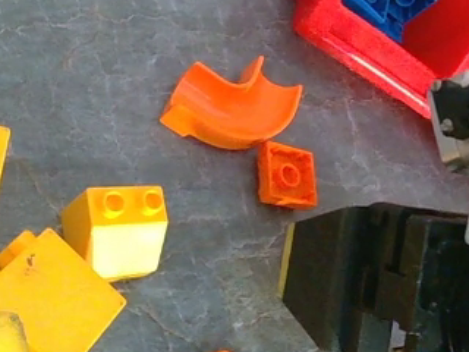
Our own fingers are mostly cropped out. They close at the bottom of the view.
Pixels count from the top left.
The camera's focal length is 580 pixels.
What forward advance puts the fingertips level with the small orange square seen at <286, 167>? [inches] 8.0 in
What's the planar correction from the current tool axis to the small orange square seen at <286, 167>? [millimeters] 10 mm left, 85 mm down
